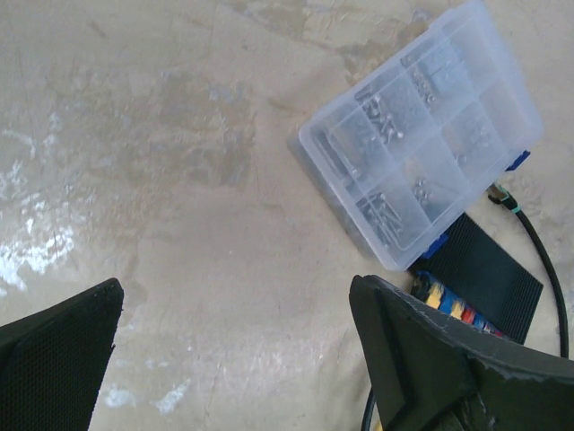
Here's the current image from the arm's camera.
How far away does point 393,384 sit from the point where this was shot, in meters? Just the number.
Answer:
0.117
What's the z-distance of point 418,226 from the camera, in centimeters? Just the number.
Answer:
30.6
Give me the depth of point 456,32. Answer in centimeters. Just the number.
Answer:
32.0
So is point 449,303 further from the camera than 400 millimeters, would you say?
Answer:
no
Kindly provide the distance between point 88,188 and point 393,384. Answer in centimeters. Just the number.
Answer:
22.6
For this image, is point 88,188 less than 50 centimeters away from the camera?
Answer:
yes
